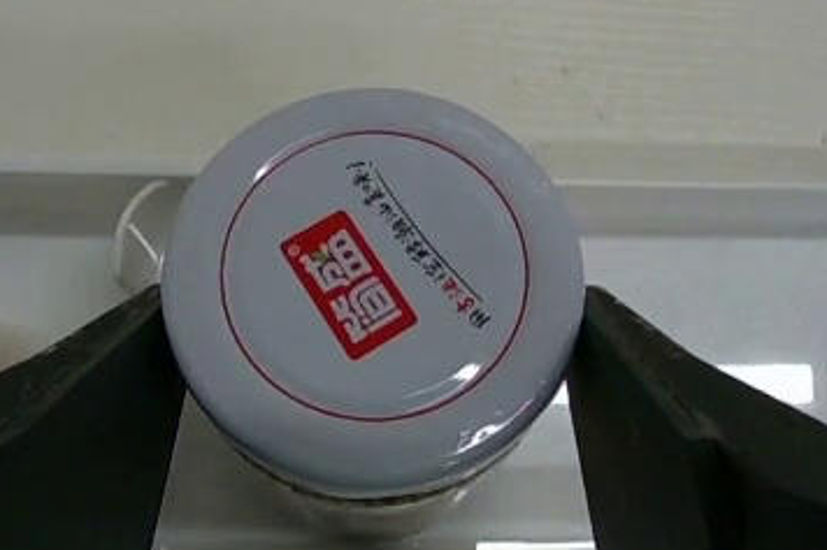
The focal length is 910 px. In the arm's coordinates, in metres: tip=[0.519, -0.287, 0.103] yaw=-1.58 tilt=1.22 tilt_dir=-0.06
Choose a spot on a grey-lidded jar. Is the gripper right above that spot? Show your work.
Grey-lidded jar: at (377, 286)
Where the gripper would land: (374, 308)
Gap right in the image ≈ -0.001 m
Gap up in the image ≈ -0.001 m
Image right, in the arm's axes = (cos(yaw), sin(yaw)) = (cos(-1.58), sin(-1.58)) = (-0.009, -1.000)
Image up, in the arm's axes = (-sin(yaw), cos(yaw)) = (1.000, -0.009)
Move = gap right × image right + gap up × image up = -0.001 × (-0.009, -1.000) + (-0.001) × (1.000, -0.009) = (-0.001, 0.001) m
Target = tip + move = (0.519, -0.287) + (-0.001, 0.001) = (0.518, -0.286) m
Distance to move = √((-0.001)² + 0.001²) = 0.001 m
Lined up (within 0.02 m)? 0.001 < 0.02, so yes
